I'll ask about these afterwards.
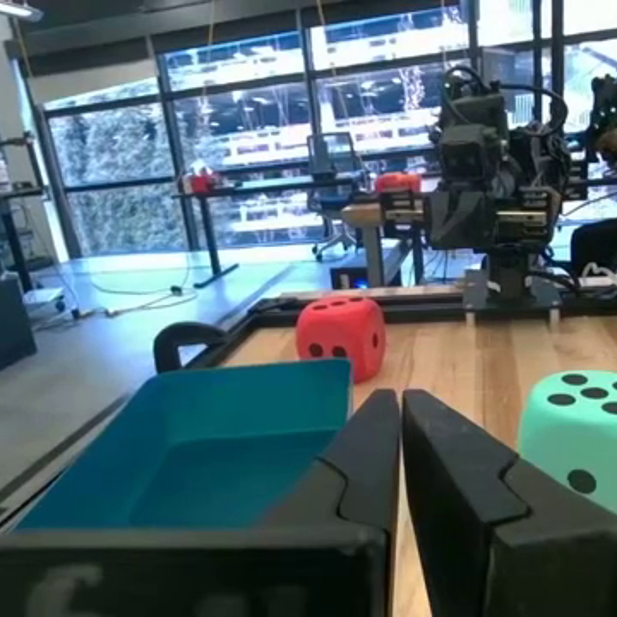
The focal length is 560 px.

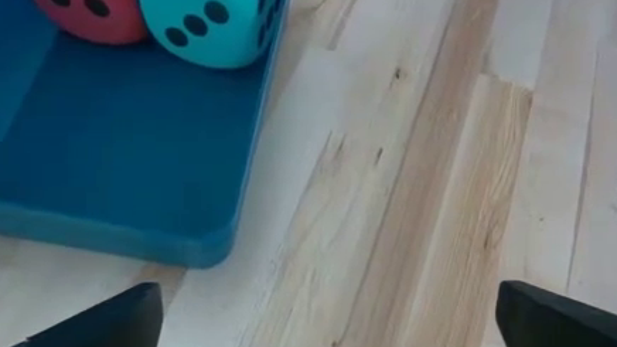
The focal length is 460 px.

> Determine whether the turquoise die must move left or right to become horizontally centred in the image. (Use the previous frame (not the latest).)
left
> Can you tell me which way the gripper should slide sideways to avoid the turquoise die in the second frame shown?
right
